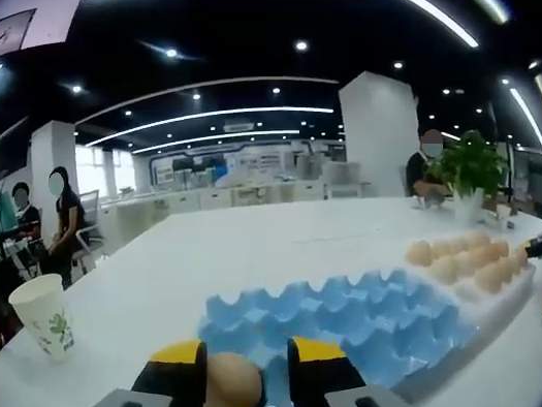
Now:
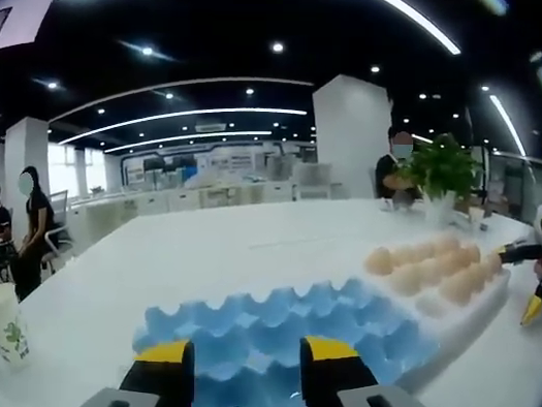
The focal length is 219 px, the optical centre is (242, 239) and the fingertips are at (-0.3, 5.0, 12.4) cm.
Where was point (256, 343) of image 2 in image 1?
[321, 326]
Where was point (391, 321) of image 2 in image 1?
[435, 307]
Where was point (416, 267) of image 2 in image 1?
[453, 259]
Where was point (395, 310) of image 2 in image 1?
[437, 297]
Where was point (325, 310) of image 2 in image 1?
[377, 296]
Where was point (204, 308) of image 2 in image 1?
[265, 295]
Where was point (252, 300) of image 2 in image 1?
[310, 288]
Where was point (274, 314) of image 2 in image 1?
[333, 300]
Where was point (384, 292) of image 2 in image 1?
[427, 281]
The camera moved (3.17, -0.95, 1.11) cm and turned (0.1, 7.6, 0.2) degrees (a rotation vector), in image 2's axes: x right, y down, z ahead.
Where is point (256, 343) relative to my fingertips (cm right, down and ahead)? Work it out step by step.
Match in image 1: (321, 326)
Lens distortion: too large to triangulate
Depth: about 15.5 cm
Right of the camera: about 1.1 cm
Down from the camera: about 8.0 cm
Offset = (right, down, depth) - fingertips = (1.1, 8.0, 15.5) - (-0.3, 5.0, 12.4) = (1.4, 3.0, 3.1) cm
Between the fingers? no
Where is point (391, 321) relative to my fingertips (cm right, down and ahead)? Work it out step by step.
Match in image 1: (435, 307)
Lens distortion: too large to triangulate
Depth: about 15.3 cm
Right of the camera: about 13.4 cm
Down from the camera: about 7.4 cm
Offset = (right, down, depth) - fingertips = (13.4, 7.4, 15.3) - (-0.3, 5.0, 12.4) = (13.7, 2.4, 2.9) cm
Between the fingers? no
